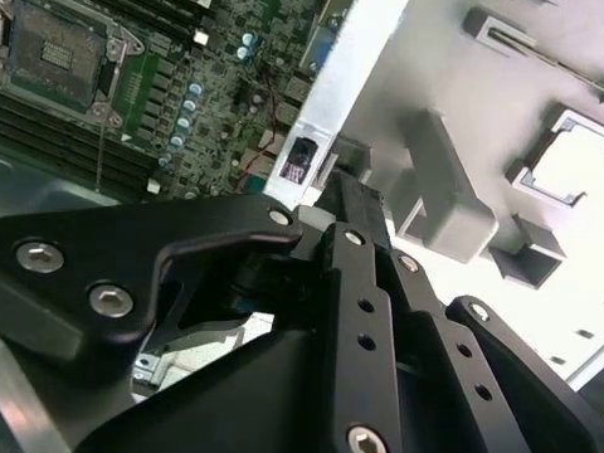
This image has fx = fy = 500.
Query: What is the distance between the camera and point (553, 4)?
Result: Approximately 11.7 inches.
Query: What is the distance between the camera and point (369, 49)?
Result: Approximately 6.9 inches.
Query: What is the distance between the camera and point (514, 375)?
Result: Approximately 4.0 inches.
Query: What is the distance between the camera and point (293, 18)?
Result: Approximately 12.3 inches.
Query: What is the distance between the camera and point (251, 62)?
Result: Approximately 12.9 inches.
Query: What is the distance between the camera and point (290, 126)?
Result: Approximately 13.1 inches.
